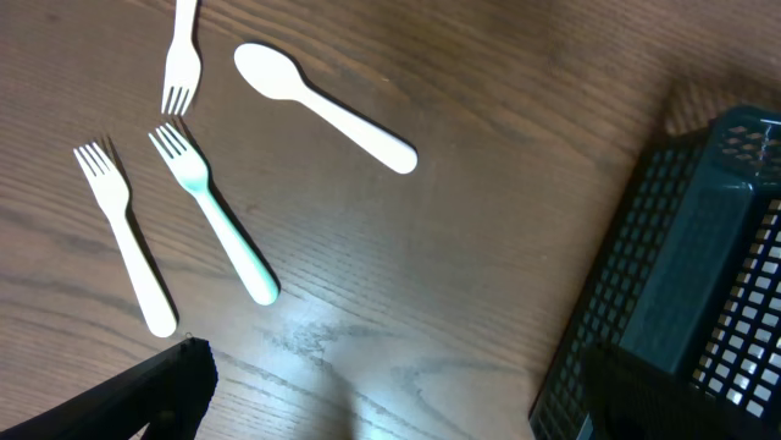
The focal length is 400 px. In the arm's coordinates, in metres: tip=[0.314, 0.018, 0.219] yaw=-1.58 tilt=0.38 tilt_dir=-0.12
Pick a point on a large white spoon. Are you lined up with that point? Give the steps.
Large white spoon: at (266, 67)
Where the gripper would land: (379, 241)
Offset right in the image ~ -0.088 m
Offset up in the image ~ 0.135 m
Image right, in the arm's axes = (cos(yaw), sin(yaw)) = (cos(-1.58), sin(-1.58)) = (-0.009, -1.000)
Image up, in the arm's axes = (-sin(yaw), cos(yaw)) = (1.000, -0.009)
Move = offset right * image right + offset up * image up = -0.088 * (-0.009, -1.000) + 0.135 * (1.000, -0.009) = (0.136, 0.087) m
Goal = tip + move = (0.314, 0.018) + (0.136, 0.087) = (0.450, 0.105) m
Distance to move = sqrt(0.136**2 + 0.087**2) = 0.161 m
Lined up (within 0.02 m)? 0.161 >= 0.02, so no
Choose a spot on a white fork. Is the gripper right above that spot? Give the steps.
White fork: at (104, 177)
Where the gripper would land: (379, 241)
Offset right in the image ~ -0.219 m
Offset up in the image ~ 0.049 m
Image right, in the arm's axes = (cos(yaw), sin(yaw)) = (cos(-1.58), sin(-1.58)) = (-0.009, -1.000)
Image up, in the arm's axes = (-sin(yaw), cos(yaw)) = (1.000, -0.009)
Move = offset right * image right + offset up * image up = -0.219 * (-0.009, -1.000) + 0.049 * (1.000, -0.009) = (0.051, 0.219) m
Goal = tip + move = (0.314, 0.018) + (0.051, 0.219) = (0.365, 0.237) m
Distance to move = sqrt(0.051**2 + 0.219**2) = 0.225 m
Lined up (within 0.02 m)? 0.225 >= 0.02, so no
